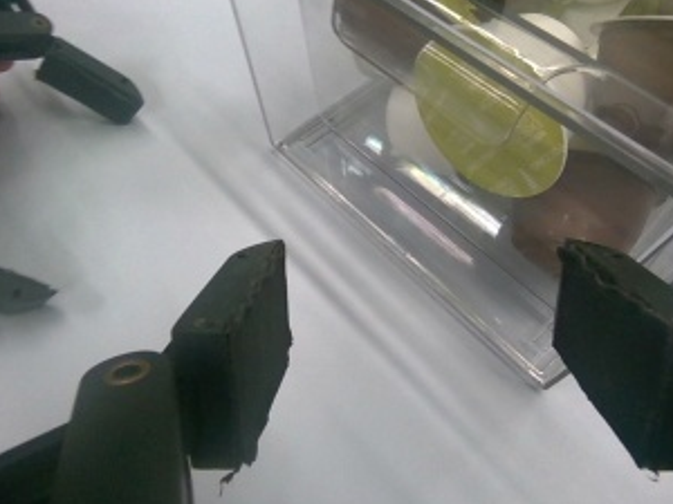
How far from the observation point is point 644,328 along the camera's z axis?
69mm

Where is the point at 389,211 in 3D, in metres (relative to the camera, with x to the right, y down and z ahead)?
(0.023, -0.017, 0.206)

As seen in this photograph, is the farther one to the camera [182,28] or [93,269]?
[182,28]

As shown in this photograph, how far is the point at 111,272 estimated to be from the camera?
0.203 m

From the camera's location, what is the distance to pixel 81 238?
0.212 m

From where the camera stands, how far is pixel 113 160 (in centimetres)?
23.2

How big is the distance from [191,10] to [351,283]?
19.7cm

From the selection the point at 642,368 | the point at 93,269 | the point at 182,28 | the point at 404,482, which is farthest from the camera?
the point at 182,28

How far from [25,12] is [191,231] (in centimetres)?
11.3

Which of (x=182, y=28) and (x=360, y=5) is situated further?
(x=182, y=28)

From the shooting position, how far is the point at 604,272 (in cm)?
8.2

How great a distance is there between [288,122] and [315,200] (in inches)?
1.63

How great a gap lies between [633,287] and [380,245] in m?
0.128

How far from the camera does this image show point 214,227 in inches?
8.25

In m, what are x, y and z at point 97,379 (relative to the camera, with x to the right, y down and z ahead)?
(-0.032, 0.017, 0.068)

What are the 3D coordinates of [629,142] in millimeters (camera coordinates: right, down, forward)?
(52, -19, 81)

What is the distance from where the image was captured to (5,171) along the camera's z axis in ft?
0.766

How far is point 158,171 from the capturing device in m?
0.227

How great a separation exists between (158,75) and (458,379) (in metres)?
0.211

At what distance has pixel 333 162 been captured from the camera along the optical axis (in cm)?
22.1

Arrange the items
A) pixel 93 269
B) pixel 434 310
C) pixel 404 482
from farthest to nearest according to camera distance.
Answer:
pixel 93 269 → pixel 434 310 → pixel 404 482

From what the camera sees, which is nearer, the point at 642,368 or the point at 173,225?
the point at 642,368

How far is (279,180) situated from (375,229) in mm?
50
